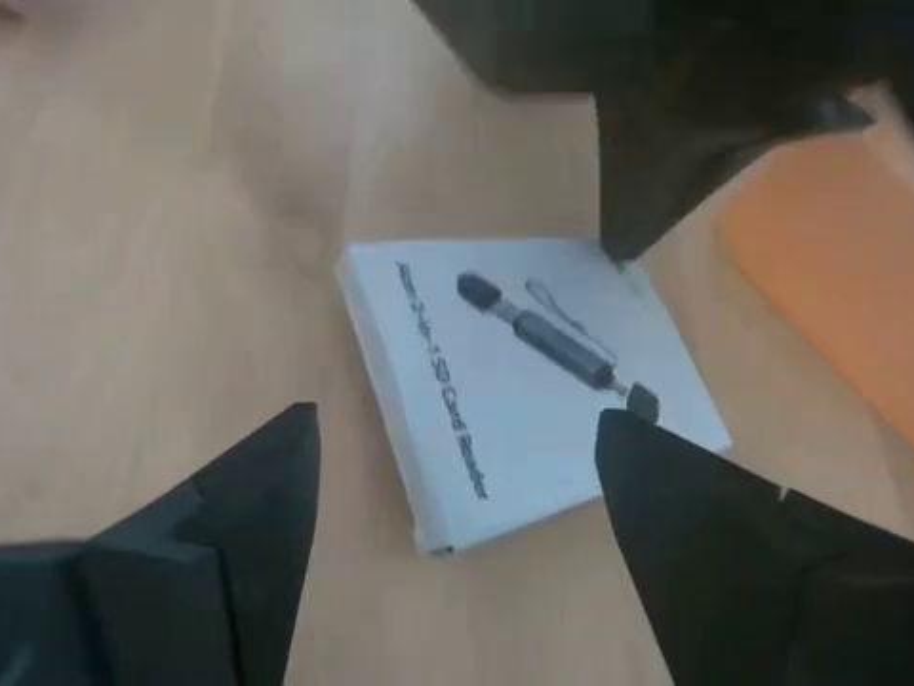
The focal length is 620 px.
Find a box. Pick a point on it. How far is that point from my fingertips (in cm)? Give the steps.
Where the fingertips would meet: pixel (463, 447), depth ≈ 10.9 cm
Box: pixel (530, 383), depth ≈ 17.9 cm
Ahead = object depth − fingertip depth = 17.9 − 10.9 = 7.0 cm
Right of the fingertips ≈ 2.6 cm
Down from the fingertips ≈ -0.6 cm
Total distance = √(ahead² + right² + down²) = √(7.0² + 2.6² + (-0.6)²) = 7.5 cm
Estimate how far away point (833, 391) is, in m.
0.258
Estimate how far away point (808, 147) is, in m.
0.220
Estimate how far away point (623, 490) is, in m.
0.093
